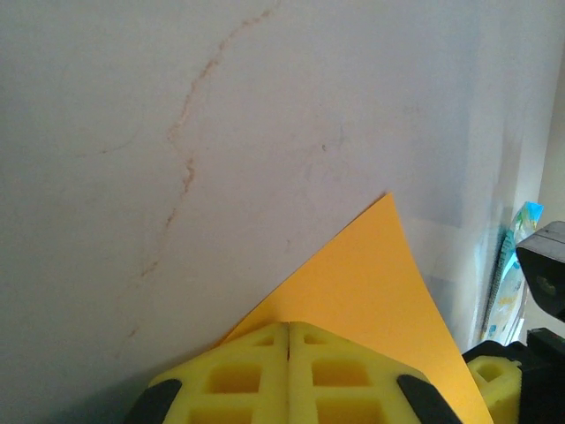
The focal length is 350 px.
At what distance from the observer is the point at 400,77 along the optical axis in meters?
0.122

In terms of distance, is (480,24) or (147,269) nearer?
(147,269)

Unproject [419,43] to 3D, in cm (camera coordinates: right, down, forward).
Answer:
(5.1, -6.3, 13.0)

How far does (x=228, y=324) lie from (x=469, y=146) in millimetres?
179

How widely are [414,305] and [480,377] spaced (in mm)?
55

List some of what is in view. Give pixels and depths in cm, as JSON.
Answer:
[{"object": "sheet", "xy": [380, 292], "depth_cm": 13.7}]

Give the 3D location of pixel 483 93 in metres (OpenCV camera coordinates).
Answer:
(0.118, -0.070, 0.202)

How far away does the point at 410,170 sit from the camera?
142mm

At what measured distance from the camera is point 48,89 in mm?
47

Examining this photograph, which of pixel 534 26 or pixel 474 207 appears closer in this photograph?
pixel 474 207

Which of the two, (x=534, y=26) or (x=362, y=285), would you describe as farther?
(x=534, y=26)

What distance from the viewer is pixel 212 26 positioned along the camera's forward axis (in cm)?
6.4

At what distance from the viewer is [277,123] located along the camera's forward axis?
8.1cm

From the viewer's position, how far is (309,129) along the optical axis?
9.0 centimetres

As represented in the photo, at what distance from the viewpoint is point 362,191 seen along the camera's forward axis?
0.379 ft

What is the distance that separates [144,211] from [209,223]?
0.014 metres

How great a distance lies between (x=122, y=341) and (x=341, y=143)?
0.075 metres

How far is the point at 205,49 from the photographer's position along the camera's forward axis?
0.064 m
